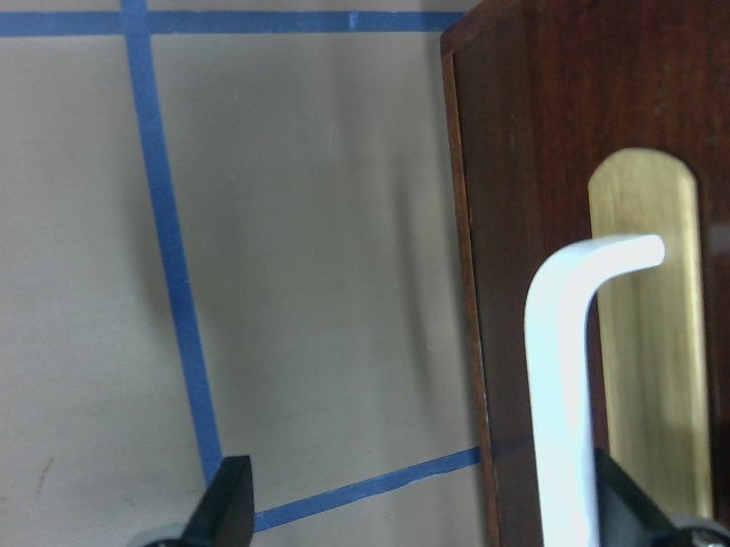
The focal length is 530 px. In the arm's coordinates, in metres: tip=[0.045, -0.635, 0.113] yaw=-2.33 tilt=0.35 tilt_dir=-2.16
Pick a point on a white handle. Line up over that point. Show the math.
White handle: pixel (558, 375)
Where the gripper would land: (316, 378)
Offset right in the picture ≈ 0.027 m
Offset up in the picture ≈ 0.033 m
Picture right, in the arm's axes = (cos(yaw), sin(yaw)) = (cos(-2.33), sin(-2.33)) = (-0.688, -0.725)
Picture up, in the arm's axes = (-sin(yaw), cos(yaw)) = (0.725, -0.688)
Move = offset right * picture right + offset up * picture up = 0.027 * (-0.688, -0.725) + 0.033 * (0.725, -0.688) = (0.005, -0.042) m
Target = tip + move = (0.045, -0.635) + (0.005, -0.042) = (0.050, -0.677) m
Distance to move = sqrt(0.005^2 + (-0.042)^2) = 0.042 m
Already lined up (within 0.02 m)? 0.042 >= 0.02, so no
